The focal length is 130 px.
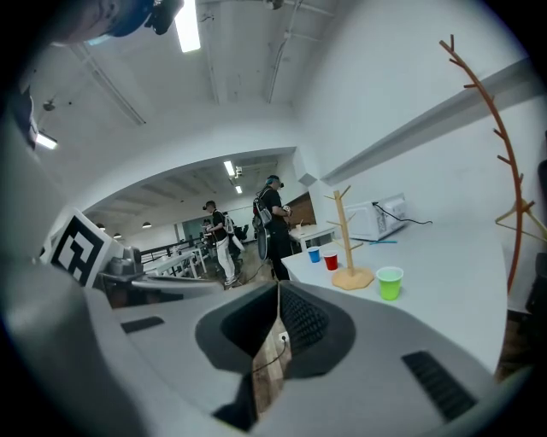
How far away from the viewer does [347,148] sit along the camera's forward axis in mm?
1220

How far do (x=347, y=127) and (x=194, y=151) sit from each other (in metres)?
2.069

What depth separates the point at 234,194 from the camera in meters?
4.867

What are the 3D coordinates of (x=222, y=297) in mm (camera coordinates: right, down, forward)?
(-36, 54, 72)

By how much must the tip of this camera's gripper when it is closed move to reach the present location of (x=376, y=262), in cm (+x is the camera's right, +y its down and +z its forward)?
(43.8, 15.5, 36.1)

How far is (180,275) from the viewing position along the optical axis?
9.158 ft

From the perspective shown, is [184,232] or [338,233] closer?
[338,233]

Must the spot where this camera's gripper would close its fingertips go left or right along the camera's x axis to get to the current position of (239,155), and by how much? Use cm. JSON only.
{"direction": "left", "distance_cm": 60.4}

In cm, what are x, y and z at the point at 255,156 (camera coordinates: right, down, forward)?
(-37.9, -99.4, 204.5)

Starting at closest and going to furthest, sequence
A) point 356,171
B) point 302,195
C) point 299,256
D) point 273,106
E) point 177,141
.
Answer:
point 299,256 → point 356,171 → point 177,141 → point 273,106 → point 302,195

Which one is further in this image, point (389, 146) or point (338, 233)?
point (338, 233)

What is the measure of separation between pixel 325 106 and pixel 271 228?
176.9 cm

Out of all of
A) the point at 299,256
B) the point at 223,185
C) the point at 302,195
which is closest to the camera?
the point at 299,256

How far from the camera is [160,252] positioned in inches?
116.47

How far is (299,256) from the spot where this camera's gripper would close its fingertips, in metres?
0.792

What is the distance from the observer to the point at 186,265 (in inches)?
123.09

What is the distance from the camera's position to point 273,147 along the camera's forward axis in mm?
1915

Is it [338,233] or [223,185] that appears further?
[223,185]

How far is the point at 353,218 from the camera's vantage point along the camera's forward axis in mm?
828

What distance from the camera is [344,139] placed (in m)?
1.212

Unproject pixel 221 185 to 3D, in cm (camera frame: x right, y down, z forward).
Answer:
(-223.7, -117.5, 477.1)

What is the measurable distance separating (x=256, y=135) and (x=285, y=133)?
484 mm

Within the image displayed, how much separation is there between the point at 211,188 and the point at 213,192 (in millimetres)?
189

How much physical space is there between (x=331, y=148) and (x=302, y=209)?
186.1 cm

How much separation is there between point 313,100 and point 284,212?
1.710 m

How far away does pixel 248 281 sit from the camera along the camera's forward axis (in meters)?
2.307

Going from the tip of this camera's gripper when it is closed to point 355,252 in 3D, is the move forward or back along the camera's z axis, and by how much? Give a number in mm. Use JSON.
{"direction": "forward", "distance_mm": 550}
